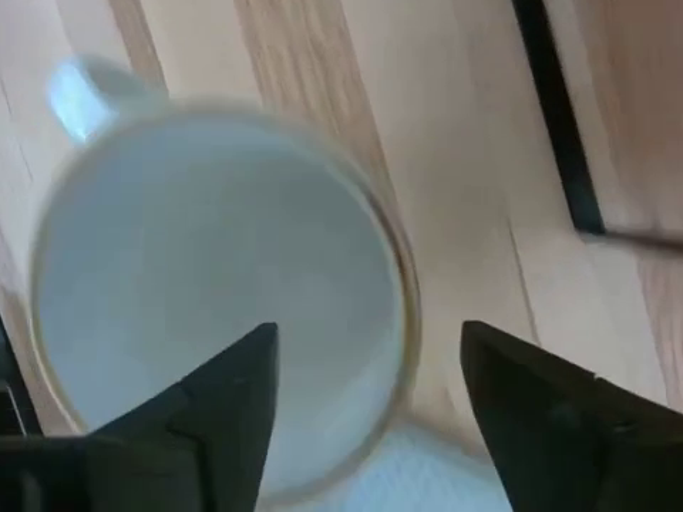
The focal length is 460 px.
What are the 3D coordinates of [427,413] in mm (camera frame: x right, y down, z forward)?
(40, 74, 219)

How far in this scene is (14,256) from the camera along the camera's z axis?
9.75 inches

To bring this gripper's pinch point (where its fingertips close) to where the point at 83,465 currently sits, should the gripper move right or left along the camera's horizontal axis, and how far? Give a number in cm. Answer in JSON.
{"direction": "left", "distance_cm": 2.7}

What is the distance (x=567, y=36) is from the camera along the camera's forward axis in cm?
18.9

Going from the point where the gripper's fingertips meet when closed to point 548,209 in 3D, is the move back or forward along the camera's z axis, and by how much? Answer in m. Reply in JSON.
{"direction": "forward", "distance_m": 0.089}

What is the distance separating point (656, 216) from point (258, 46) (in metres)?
0.186

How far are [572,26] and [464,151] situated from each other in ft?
0.208

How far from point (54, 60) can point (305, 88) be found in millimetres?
132

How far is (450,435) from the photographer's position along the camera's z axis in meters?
0.219

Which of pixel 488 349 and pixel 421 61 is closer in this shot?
pixel 488 349

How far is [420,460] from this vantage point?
0.213m

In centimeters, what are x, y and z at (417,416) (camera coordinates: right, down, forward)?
(3.6, 7.6, 22.0)

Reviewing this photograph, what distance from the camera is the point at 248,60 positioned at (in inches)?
8.36

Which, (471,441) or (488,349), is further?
(471,441)

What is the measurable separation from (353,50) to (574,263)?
0.436 ft

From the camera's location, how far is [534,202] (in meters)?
0.199

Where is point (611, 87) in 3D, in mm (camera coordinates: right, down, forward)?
(109, -68, 189)

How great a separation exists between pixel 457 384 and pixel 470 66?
141 millimetres

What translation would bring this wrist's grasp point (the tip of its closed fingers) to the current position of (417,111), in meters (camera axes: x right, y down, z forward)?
(0.026, -0.082, 0.093)

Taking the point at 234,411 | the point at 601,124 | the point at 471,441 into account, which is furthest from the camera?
the point at 471,441

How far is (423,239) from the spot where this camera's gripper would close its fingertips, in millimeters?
108

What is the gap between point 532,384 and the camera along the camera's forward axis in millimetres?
76

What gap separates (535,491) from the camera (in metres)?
0.077

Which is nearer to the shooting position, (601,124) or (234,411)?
(234,411)

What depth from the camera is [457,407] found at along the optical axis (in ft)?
0.709

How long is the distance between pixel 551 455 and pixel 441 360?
0.144 m

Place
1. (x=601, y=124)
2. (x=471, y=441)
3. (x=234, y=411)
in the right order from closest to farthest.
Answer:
(x=234, y=411) < (x=601, y=124) < (x=471, y=441)
